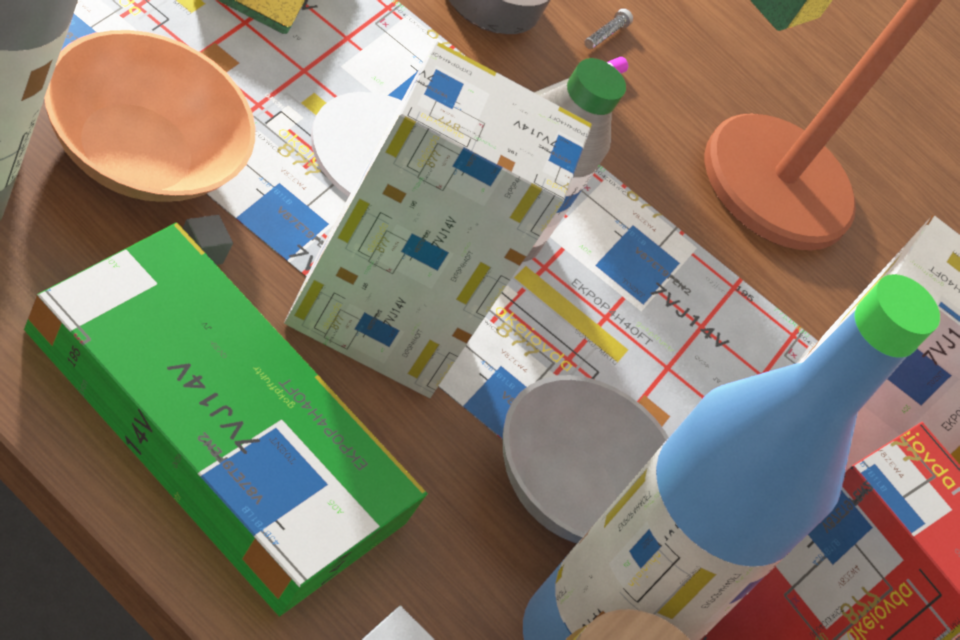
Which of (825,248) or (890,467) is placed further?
(825,248)

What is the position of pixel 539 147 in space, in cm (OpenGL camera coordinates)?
(2.9, 8.4, -95.6)

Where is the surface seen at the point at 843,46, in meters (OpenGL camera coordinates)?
(0.264, 0.199, -1.420)

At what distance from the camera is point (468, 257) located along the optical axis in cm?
98.3

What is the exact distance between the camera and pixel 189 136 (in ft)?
3.611

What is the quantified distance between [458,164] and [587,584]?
0.212m

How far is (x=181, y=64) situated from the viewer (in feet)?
3.615

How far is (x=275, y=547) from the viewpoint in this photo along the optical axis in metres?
0.931

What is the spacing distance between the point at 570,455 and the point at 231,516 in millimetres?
220

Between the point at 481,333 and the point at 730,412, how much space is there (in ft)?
0.907

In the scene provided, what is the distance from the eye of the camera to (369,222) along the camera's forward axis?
985 mm

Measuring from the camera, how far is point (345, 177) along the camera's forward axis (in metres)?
1.133

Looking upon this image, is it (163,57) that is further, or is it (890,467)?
(163,57)

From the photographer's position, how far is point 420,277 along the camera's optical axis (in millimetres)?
1002

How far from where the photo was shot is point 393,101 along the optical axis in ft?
3.894

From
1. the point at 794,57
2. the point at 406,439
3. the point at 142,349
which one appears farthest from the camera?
the point at 794,57

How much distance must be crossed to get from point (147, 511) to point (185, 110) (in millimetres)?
261
